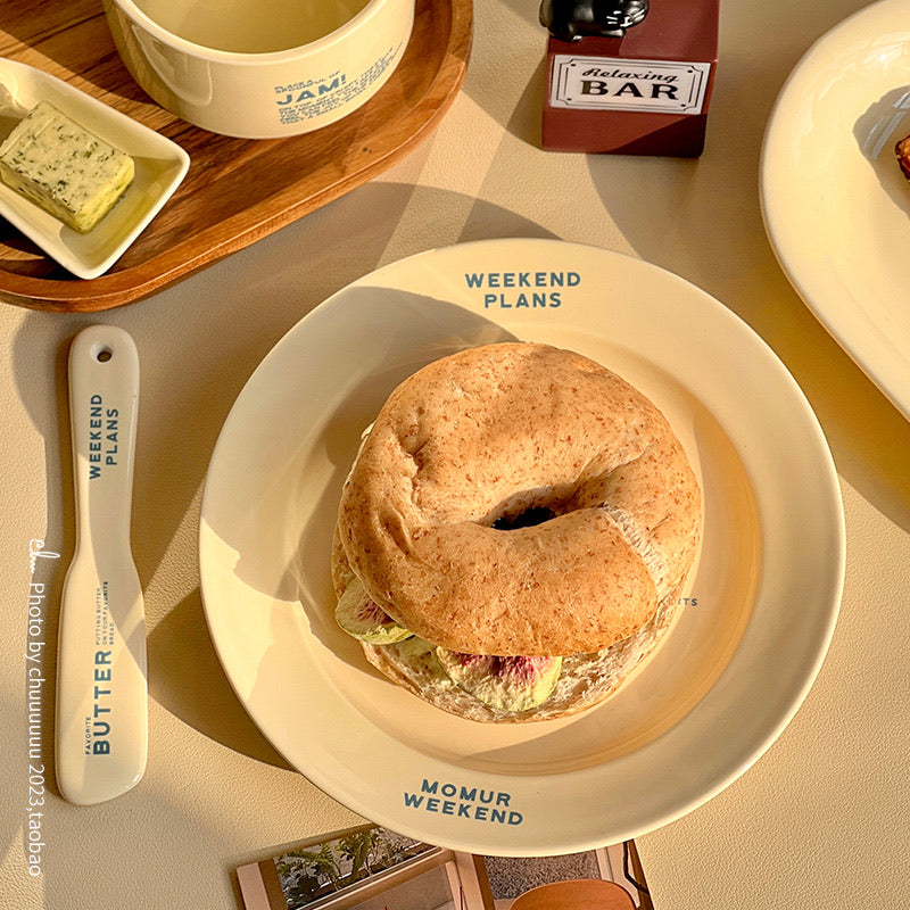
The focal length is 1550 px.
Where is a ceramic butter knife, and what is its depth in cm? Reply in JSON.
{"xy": [100, 581], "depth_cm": 52.7}
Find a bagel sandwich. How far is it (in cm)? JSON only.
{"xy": [515, 534], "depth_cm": 48.3}
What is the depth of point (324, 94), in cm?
51.5
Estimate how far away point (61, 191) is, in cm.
52.0
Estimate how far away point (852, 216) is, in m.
0.552
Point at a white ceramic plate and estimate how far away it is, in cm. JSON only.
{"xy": [705, 645], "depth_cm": 51.9}
